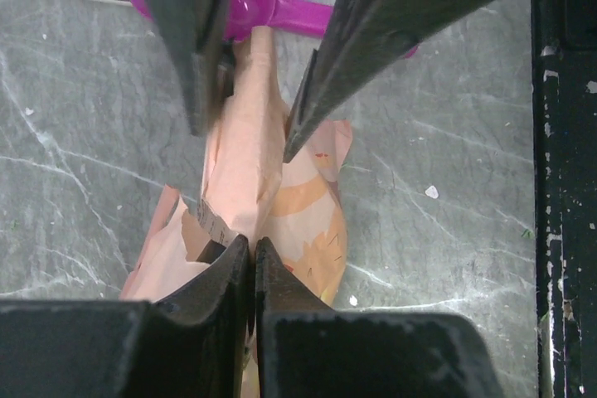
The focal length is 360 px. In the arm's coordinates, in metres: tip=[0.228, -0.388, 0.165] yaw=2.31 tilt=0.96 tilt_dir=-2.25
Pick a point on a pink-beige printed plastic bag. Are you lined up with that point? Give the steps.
Pink-beige printed plastic bag: pixel (266, 198)
Where the gripper would land if lowered straight down: (301, 232)
Error right in the image ≈ 0.007 m, after correcting for the viewing angle (in raw pixels, the point is left of the landing spot)
Error up in the image ≈ 0.018 m
Image right, in the arm's axes = (cos(yaw), sin(yaw)) = (cos(2.31), sin(2.31)) = (-0.674, 0.739)
Image up, in the arm's axes = (-sin(yaw), cos(yaw)) = (-0.739, -0.674)
Move = error right * image right + error up * image up = 0.007 * (-0.674, 0.739) + 0.018 * (-0.739, -0.674) = (-0.018, -0.007) m
New position = tip + move = (0.228, -0.388) + (-0.018, -0.007) = (0.210, -0.395) m
Distance to move = sqrt((-0.018)^2 + (-0.007)^2) = 0.019 m
Lined up (within 0.02 m)? 0.019 < 0.02, so yes
